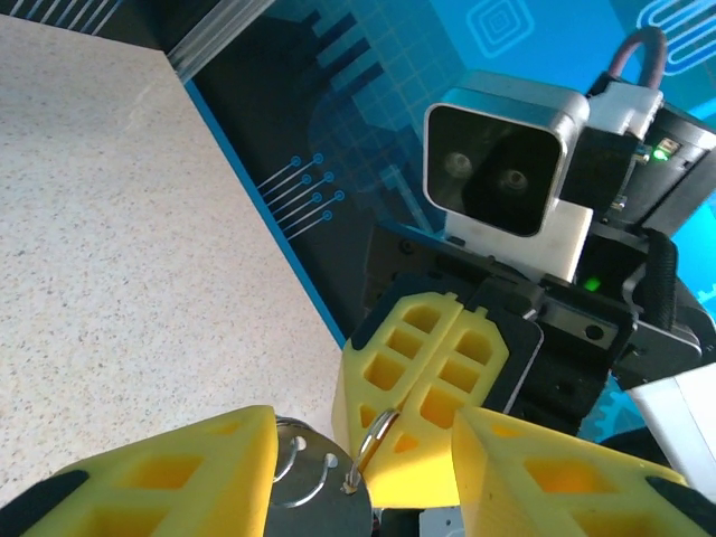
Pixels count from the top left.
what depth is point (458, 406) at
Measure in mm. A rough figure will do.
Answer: 124 millimetres.
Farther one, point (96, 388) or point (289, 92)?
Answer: Point (289, 92).
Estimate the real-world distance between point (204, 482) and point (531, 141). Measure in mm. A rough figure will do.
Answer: 112 millimetres.
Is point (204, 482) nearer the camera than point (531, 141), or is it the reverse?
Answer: Point (204, 482).
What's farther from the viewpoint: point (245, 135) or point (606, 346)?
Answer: Point (245, 135).
